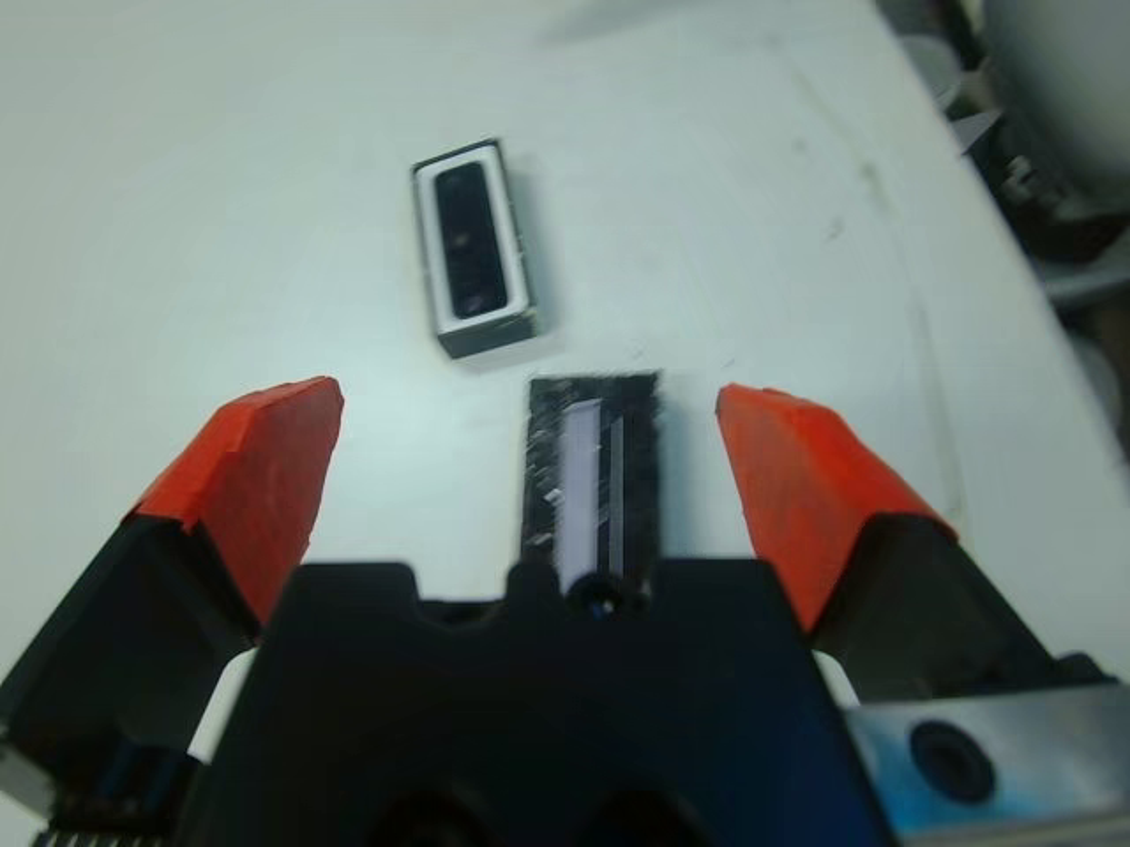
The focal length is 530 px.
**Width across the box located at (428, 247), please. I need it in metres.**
0.047 metres wide.

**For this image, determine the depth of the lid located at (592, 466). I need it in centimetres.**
Somewhere near 19.9 centimetres.

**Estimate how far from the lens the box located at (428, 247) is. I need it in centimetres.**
Looks like 25.9 centimetres.

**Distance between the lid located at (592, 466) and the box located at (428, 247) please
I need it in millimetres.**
The distance is about 140 millimetres.

